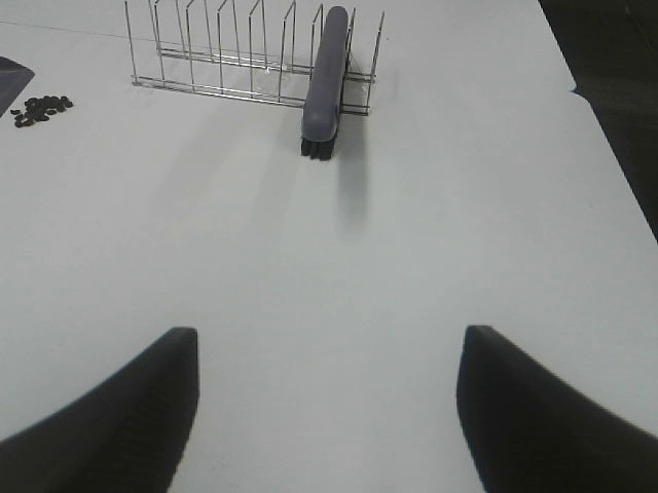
depth from camera for the brush located at x=326, y=82
(Unit: cm)
Answer: 47.0 cm
depth from camera for the spot at pixel x=388, y=285
(Unit: cm)
Answer: 46.0 cm
depth from camera for the spot at pixel x=79, y=396
(Unit: cm)
Answer: 36.7 cm
